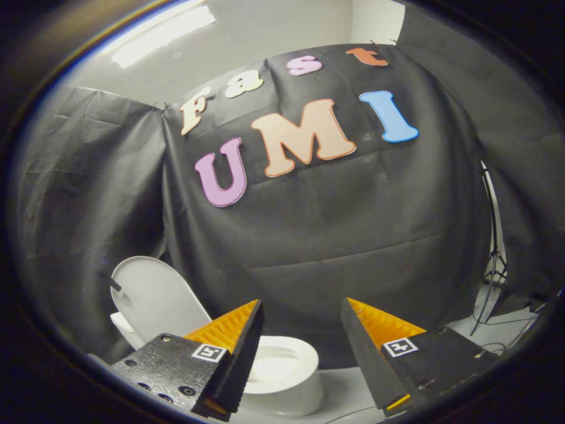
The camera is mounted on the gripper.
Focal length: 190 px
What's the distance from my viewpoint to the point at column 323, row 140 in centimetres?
65.2 centimetres
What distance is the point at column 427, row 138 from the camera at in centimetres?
49.5 centimetres
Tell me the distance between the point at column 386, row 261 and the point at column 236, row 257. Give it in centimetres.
58.4 centimetres
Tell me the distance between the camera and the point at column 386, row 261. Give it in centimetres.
54.9 centimetres
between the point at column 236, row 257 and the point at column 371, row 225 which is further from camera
The point at column 236, row 257
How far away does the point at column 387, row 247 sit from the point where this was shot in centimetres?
55.4 centimetres
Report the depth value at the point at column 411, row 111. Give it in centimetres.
51.2 centimetres
